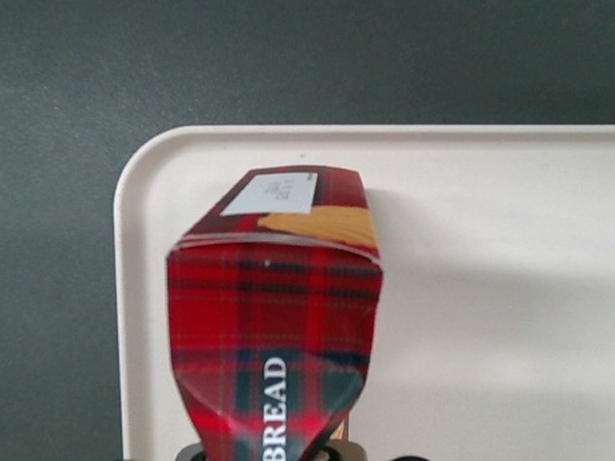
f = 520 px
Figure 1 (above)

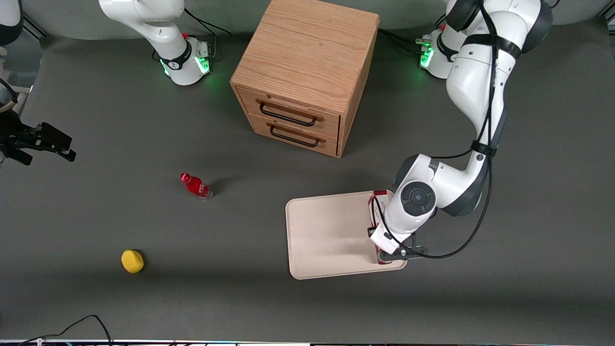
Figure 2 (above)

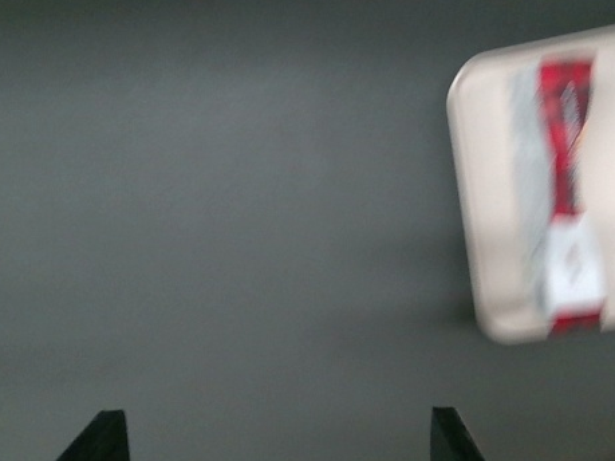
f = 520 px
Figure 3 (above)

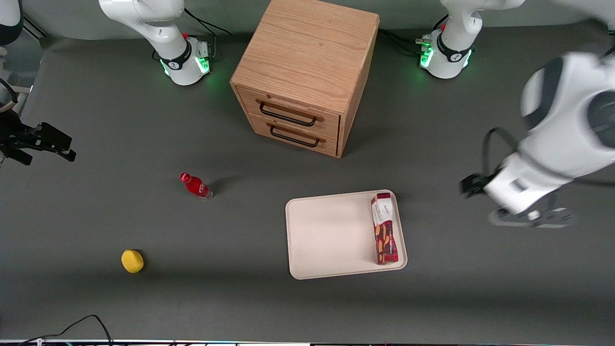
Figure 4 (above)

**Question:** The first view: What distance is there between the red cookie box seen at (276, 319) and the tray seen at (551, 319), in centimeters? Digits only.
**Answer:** 17.0

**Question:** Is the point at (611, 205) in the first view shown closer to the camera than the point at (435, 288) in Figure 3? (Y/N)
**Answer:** Y.

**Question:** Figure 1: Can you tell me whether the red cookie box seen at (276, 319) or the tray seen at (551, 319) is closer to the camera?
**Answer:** red cookie box

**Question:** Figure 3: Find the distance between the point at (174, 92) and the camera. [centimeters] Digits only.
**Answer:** 50.6

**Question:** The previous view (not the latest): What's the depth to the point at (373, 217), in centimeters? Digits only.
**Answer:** 50.6

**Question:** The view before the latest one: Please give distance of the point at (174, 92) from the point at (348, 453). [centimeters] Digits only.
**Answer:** 41.0

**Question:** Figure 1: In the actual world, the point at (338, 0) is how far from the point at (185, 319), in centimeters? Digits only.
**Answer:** 17.1

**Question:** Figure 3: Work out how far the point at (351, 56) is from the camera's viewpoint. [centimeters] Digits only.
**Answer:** 48.7

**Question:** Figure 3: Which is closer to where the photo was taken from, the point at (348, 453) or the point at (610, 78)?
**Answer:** point at (610, 78)

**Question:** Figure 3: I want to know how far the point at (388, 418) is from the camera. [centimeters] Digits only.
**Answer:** 53.5

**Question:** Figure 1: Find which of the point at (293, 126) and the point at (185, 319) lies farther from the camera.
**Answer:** point at (293, 126)

